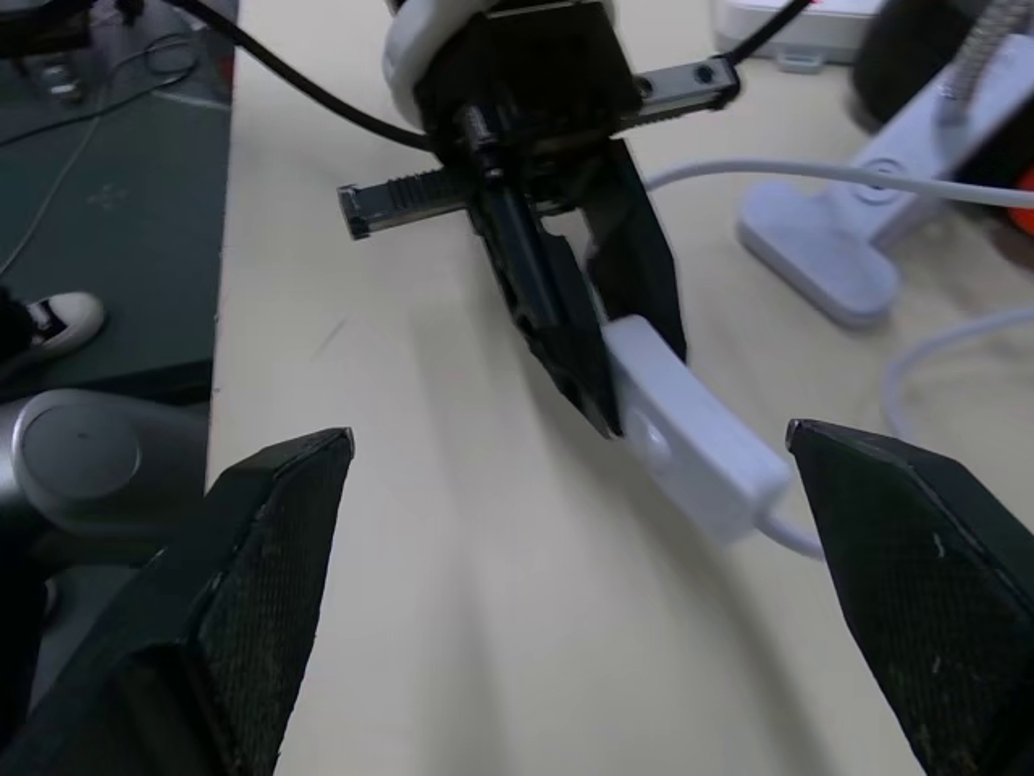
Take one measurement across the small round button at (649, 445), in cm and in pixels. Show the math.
Actual size ≈ 1.4 cm
Edge pixels: (625, 421), (667, 463)
Size in the image = √((667 - 625)² + (463 - 421)²) = 59 px
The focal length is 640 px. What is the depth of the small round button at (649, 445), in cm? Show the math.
Depth = focal length × actual size / size in the image = 640 × 1.4 / 59 = 15.2 cm
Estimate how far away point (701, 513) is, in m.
0.14
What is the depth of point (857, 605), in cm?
8.4
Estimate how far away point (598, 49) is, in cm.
15.2
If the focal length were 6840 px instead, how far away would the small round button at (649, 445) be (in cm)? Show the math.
Depth = focal length × actual size / size in the image = 6840 × 1.4 / 59 = 162.3 cm
